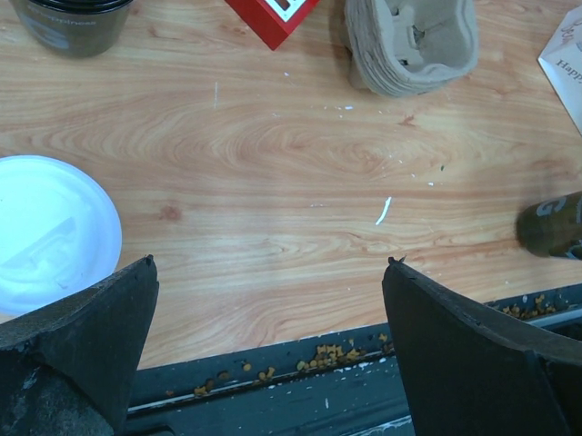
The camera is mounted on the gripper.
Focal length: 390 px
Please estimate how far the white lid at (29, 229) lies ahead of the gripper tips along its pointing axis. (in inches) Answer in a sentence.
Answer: That'd be 2.3 inches.
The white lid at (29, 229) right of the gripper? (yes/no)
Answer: No.
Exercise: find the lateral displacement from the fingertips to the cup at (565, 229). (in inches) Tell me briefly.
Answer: Should be 12.4 inches right.
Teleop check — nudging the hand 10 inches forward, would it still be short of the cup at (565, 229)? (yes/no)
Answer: No.
